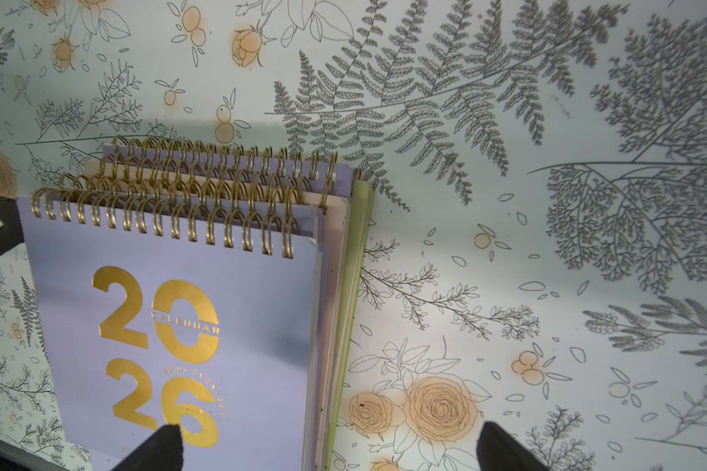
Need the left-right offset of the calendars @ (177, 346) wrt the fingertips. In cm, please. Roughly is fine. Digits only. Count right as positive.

-7

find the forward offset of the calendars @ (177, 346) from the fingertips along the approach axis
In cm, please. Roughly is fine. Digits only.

5

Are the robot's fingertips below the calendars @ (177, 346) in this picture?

yes

